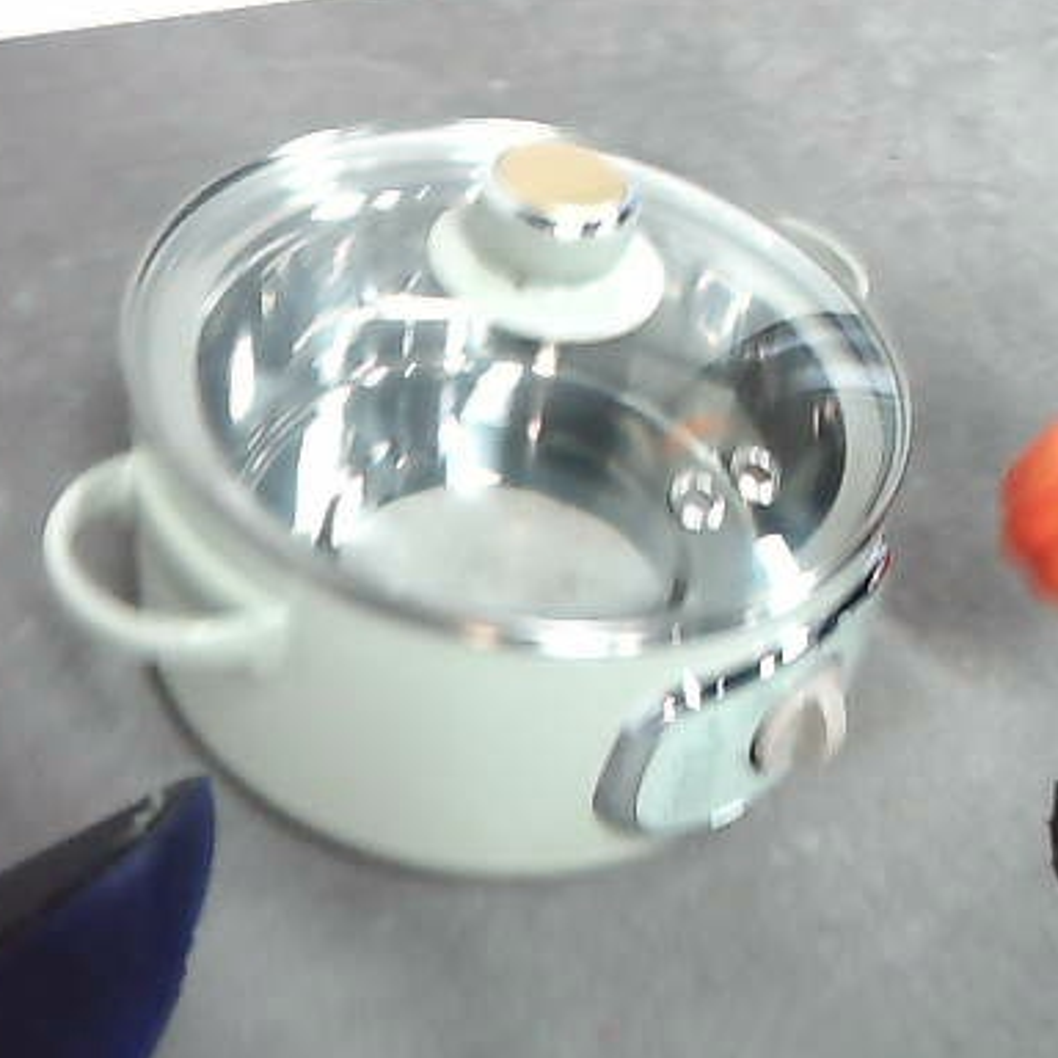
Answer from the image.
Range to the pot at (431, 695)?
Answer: Estimated at 32.2 centimetres.
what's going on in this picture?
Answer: a pale green electric cooker with a clear lid sits on a grey surface, with a dark blue gripper tip at the lower left and part of something orange-red at the right edge.
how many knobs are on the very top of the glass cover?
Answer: just one
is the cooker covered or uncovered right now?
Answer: it's covered, with its lid resting on top.
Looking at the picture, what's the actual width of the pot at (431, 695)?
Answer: Close to 22.4 centimetres.
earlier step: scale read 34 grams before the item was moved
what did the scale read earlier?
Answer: 34 grams
